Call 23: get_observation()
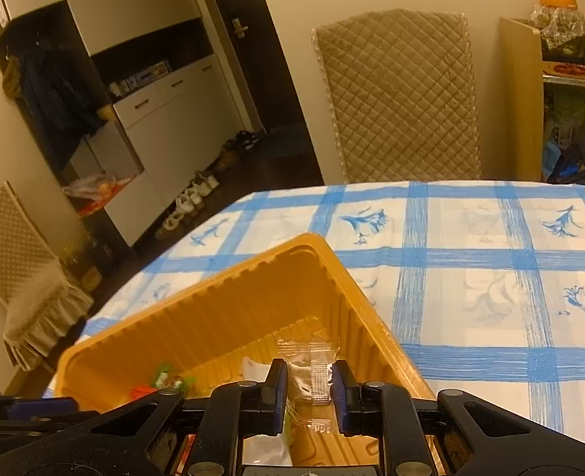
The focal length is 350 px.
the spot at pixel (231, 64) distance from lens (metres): 2.75
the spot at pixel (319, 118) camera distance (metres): 1.26
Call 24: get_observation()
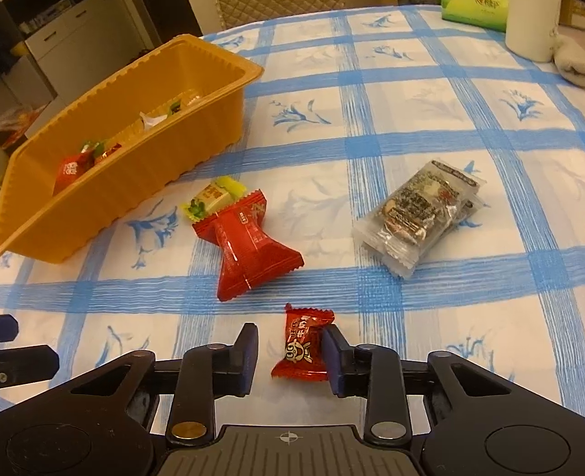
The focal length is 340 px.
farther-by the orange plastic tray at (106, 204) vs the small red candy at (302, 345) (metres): 0.09
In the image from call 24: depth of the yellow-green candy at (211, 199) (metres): 0.24
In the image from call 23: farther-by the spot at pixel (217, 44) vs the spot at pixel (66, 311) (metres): 1.26
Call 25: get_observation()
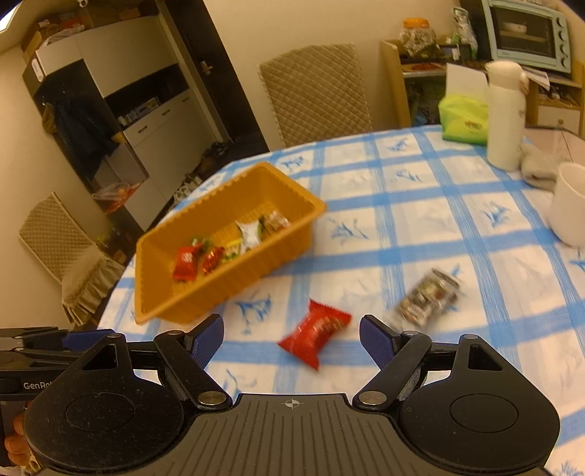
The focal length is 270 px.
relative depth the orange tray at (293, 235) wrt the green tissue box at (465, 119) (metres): -0.07
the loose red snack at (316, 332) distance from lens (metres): 0.25
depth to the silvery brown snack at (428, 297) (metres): 0.24
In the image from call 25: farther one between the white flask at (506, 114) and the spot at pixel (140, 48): spot at pixel (140, 48)
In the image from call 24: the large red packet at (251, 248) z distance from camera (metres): 0.19
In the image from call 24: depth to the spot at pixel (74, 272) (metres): 0.25
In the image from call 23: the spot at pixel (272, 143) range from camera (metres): 2.90
